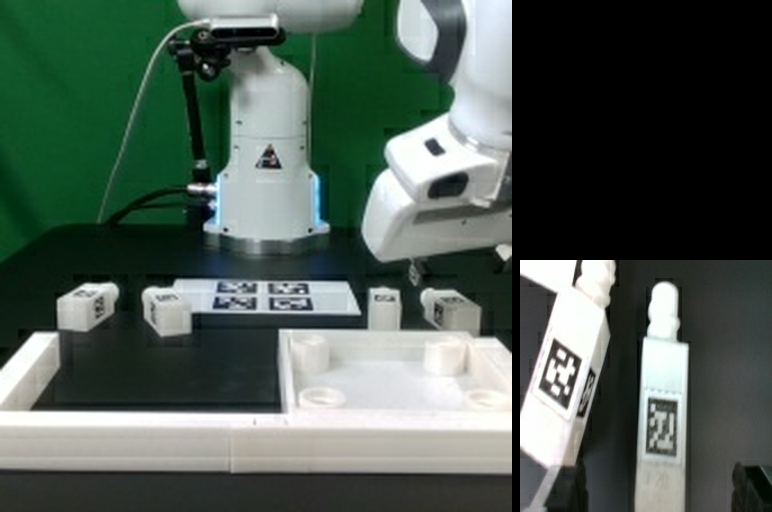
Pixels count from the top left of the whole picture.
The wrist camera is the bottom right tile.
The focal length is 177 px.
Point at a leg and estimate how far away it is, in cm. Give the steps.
Position in the image: (664, 395)
Endpoints: (640, 397), (686, 398)
Size in the image = sqrt((686 - 640)^2 + (398 - 397)^2) = 46 px
True size: about 3.0 cm
Depth = focal length * true size / size in the image = 177 * 3.0 / 46 = 11.5 cm
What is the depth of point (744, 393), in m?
0.149
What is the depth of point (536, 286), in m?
0.140
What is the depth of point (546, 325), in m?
0.138
